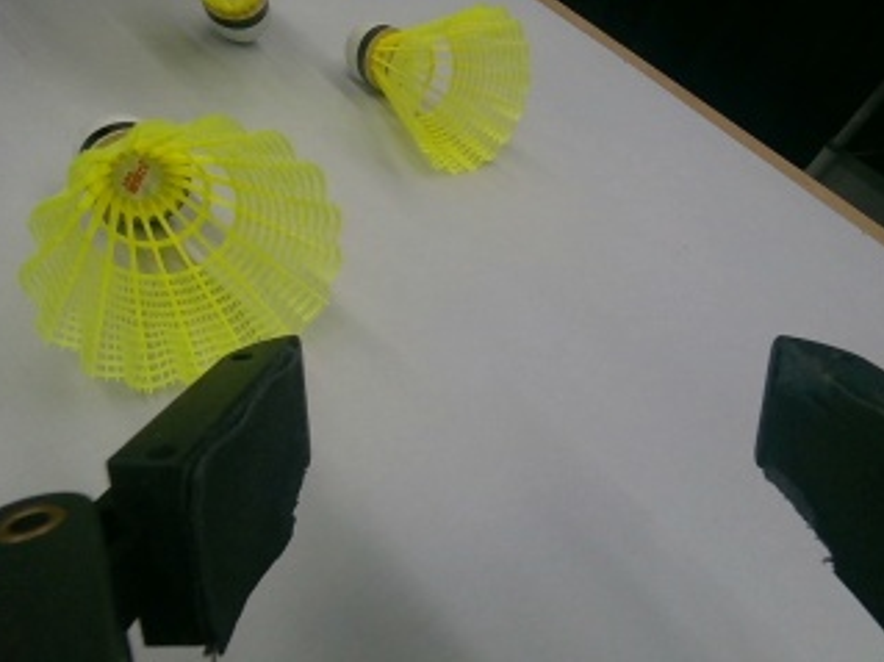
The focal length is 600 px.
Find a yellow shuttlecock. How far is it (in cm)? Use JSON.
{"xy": [181, 270], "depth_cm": 16.4}
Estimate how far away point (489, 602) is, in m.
0.135
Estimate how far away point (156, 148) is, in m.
0.149
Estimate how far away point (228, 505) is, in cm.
6.7
